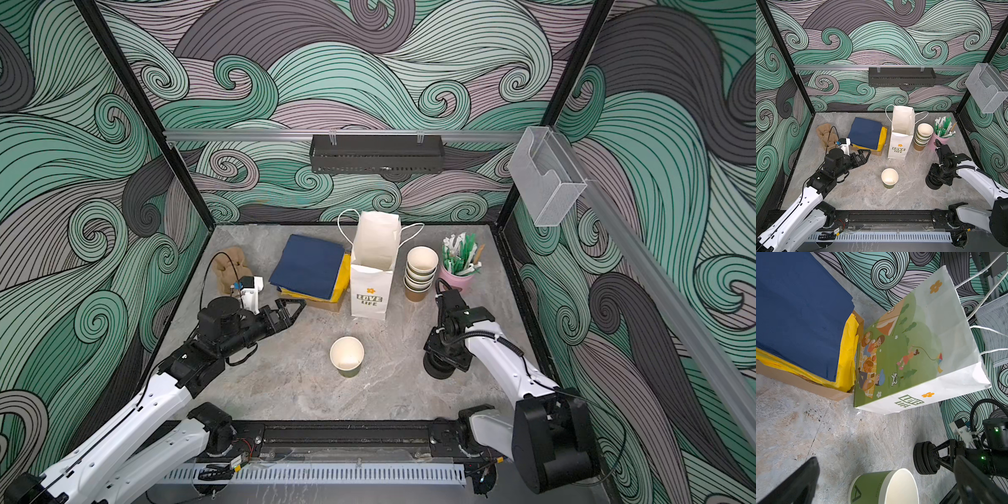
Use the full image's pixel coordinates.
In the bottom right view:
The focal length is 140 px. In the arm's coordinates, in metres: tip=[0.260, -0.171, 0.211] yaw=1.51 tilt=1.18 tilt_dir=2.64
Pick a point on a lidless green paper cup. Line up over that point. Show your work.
Lidless green paper cup: at (885, 488)
Where the gripper would land: (788, 467)
Error right in the picture ~ 0.108 m
Error up in the picture ~ -0.026 m
Picture right, in the arm's axes = (cos(yaw), sin(yaw)) = (cos(1.51), sin(1.51)) = (0.061, 0.998)
Picture up, in the arm's axes = (-sin(yaw), cos(yaw)) = (-0.998, 0.061)
Move = error right * picture right + error up * picture up = 0.108 * (0.061, 0.998) + (-0.026) * (-0.998, 0.061) = (0.033, 0.106) m
Target = tip + move = (0.260, -0.171) + (0.033, 0.106) = (0.293, -0.065) m
Distance to move = sqrt(0.033**2 + 0.106**2) = 0.111 m
Lined up before the move (within 0.02 m)? 0.111 >= 0.02, so no
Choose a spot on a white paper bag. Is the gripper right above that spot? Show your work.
White paper bag: at (917, 350)
Where the gripper would land: (788, 467)
Error right in the picture ~ 0.109 m
Error up in the picture ~ 0.176 m
Picture right, in the arm's axes = (cos(yaw), sin(yaw)) = (cos(1.51), sin(1.51)) = (0.061, 0.998)
Picture up, in the arm's axes = (-sin(yaw), cos(yaw)) = (-0.998, 0.061)
Move = error right * picture right + error up * picture up = 0.109 * (0.061, 0.998) + 0.176 * (-0.998, 0.061) = (-0.169, 0.120) m
Target = tip + move = (0.260, -0.171) + (-0.169, 0.120) = (0.091, -0.051) m
Distance to move = sqrt((-0.169)**2 + 0.120**2) = 0.207 m
Lined up (within 0.02 m)? 0.207 >= 0.02, so no
